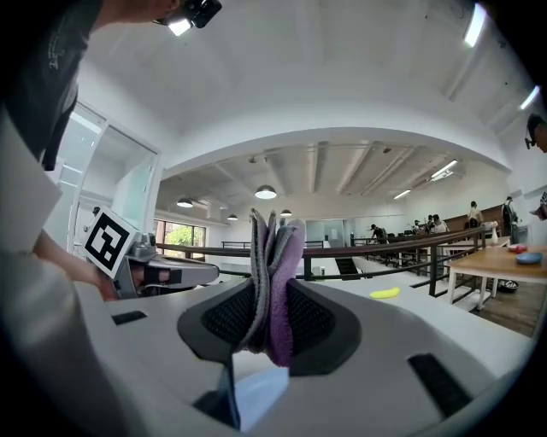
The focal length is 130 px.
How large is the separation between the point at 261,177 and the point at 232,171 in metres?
1.191

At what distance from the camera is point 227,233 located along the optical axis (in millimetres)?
7331

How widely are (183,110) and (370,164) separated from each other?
5501 millimetres

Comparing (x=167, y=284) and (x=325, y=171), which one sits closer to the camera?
(x=167, y=284)

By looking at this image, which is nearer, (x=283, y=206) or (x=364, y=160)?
(x=364, y=160)

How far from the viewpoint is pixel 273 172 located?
4771 millimetres

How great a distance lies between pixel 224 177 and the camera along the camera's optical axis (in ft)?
15.742

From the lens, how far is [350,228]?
627.6 centimetres

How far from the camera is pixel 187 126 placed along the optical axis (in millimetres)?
1828

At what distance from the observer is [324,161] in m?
4.277

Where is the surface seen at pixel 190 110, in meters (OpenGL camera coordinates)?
(-1.443, 1.825, -1.629)

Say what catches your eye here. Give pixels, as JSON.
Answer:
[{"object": "plate", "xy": [256, 397]}]

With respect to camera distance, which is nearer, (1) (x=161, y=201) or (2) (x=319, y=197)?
(1) (x=161, y=201)

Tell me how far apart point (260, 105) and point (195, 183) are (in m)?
4.865

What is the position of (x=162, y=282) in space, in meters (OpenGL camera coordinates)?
(-0.159, -0.096, -0.139)

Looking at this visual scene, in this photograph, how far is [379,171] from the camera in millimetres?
4092

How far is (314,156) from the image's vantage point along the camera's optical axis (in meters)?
3.935

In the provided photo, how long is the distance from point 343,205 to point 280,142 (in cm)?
610.6
